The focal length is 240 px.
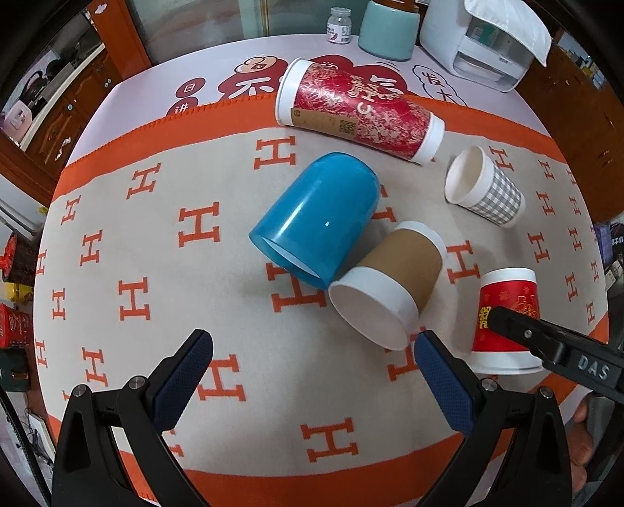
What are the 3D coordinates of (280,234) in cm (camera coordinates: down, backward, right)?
(-1.9, -15.3, -2.0)

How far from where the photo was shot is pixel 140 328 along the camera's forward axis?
0.19m

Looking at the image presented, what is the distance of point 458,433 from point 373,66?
545mm

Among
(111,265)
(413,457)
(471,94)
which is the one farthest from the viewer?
(471,94)

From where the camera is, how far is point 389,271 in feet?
0.47

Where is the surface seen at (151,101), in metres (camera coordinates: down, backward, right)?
(-0.288, -0.280, -0.282)

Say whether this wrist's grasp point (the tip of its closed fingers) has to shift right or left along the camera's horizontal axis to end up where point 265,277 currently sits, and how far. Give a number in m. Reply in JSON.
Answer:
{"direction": "left", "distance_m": 0.039}

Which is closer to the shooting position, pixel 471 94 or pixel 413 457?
pixel 413 457

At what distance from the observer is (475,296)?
0.20m

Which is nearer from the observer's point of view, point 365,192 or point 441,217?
point 365,192

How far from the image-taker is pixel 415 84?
29.7 cm

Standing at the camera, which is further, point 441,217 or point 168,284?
point 441,217

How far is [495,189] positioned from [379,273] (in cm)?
16.3

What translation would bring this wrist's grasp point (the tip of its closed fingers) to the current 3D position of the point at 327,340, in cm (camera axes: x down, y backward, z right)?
(2.9, -6.3, 1.4)

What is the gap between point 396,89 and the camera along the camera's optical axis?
288mm

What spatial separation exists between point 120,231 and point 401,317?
11.71 inches

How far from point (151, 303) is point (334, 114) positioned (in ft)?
0.84

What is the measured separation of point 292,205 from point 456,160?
208 mm

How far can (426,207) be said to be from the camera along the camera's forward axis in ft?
0.75

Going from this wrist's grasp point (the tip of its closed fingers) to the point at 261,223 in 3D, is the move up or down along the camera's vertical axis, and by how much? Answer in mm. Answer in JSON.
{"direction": "up", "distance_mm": 64}

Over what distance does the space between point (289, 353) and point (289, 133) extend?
0.23 metres

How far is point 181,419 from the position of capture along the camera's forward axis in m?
0.17

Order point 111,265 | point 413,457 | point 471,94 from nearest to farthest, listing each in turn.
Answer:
point 413,457, point 111,265, point 471,94

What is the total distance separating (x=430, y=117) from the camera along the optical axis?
0.18m

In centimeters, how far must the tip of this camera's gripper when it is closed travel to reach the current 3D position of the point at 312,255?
4.7

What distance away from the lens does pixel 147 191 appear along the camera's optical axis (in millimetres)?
228

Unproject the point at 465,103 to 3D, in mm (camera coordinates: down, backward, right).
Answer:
(-293, -293, 282)
